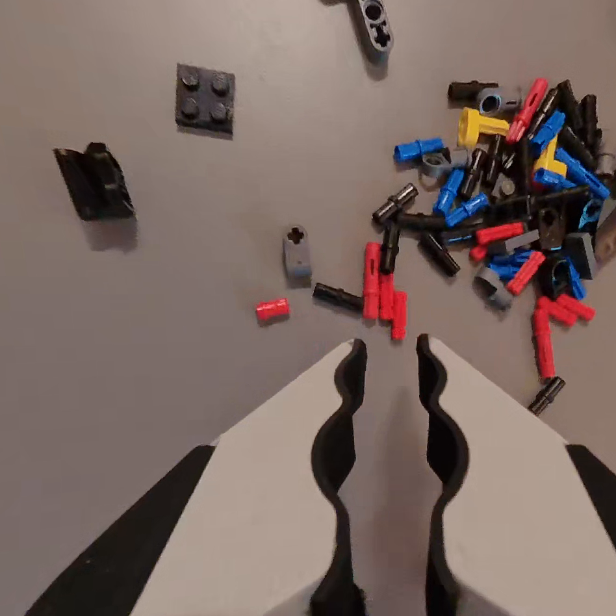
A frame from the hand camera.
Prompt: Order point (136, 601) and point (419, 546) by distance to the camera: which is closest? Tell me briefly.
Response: Point (136, 601), by the look of it.

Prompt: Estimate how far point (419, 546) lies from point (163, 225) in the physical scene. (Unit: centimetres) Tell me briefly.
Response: roughly 13.2 centimeters

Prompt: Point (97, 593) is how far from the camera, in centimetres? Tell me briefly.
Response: Roughly 6.8 centimeters.

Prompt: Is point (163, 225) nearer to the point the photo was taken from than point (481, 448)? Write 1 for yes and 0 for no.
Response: 0

